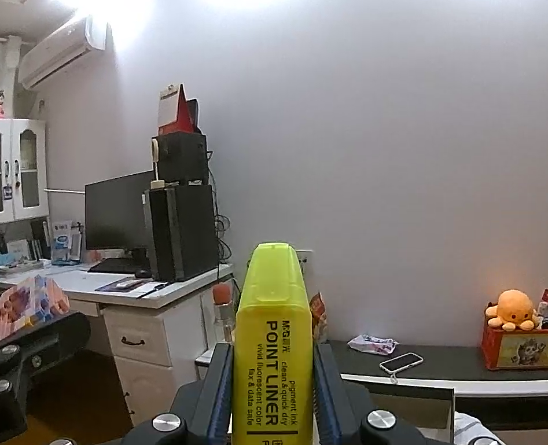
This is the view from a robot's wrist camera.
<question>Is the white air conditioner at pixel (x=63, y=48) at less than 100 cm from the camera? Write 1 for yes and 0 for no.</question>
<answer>0</answer>
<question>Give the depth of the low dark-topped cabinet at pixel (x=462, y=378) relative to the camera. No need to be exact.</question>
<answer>101 cm</answer>
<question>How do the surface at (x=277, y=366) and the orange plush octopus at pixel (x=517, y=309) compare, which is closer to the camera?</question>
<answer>The surface at (x=277, y=366)</answer>
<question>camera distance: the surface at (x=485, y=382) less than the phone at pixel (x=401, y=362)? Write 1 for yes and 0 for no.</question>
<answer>1</answer>
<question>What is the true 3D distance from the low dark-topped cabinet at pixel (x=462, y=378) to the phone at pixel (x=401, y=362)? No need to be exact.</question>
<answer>24 cm</answer>
